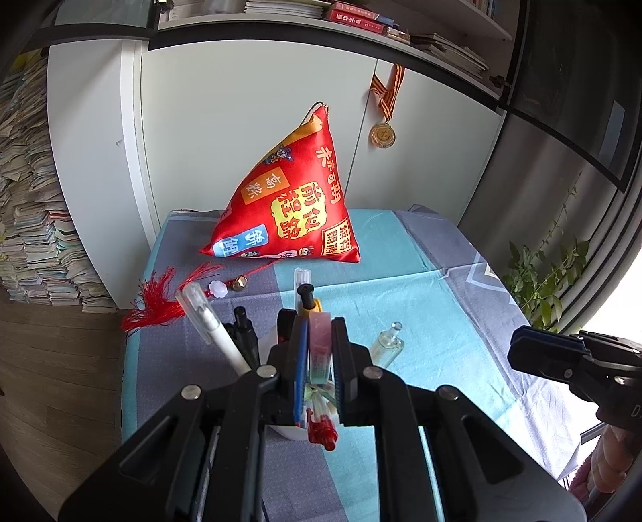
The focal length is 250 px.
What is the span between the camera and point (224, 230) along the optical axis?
0.754 ft

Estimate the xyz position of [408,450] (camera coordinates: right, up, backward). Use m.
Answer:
(0.021, -0.046, -0.045)

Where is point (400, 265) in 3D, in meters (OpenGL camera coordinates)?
(0.120, -0.005, -0.365)

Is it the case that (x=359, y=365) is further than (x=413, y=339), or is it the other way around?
(x=413, y=339)

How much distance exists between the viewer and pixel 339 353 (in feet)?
0.285

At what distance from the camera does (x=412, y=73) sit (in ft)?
1.486

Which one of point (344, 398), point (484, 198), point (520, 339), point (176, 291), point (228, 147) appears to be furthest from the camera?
point (484, 198)

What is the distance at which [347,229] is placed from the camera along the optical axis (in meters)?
0.313

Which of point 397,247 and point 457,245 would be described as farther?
point 457,245

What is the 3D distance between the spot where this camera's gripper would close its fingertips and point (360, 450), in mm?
145

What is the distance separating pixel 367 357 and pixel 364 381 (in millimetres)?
16

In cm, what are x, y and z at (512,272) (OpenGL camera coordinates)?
(52.8, -2.8, -53.5)

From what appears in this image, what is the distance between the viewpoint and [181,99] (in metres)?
0.373

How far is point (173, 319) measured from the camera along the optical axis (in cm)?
23.1

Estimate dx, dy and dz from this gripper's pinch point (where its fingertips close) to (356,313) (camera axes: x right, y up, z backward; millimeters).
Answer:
(40, -27, -157)

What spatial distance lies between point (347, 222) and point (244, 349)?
237 mm

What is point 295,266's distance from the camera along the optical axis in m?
0.325

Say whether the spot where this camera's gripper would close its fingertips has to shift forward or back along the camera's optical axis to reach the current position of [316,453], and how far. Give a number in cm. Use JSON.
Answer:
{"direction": "forward", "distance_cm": 3.5}

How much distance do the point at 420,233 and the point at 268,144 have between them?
0.387 m

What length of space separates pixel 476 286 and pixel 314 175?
0.324m

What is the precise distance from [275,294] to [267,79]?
0.441 meters

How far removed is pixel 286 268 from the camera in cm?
32.0

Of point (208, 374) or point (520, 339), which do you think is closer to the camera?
point (520, 339)

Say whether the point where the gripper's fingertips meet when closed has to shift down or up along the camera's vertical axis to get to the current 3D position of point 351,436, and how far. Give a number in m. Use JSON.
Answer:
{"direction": "down", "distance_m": 0.124}

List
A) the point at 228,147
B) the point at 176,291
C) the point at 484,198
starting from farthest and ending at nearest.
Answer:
1. the point at 484,198
2. the point at 228,147
3. the point at 176,291

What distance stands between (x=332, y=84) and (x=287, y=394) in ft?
1.902

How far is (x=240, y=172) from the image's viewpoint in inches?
21.44
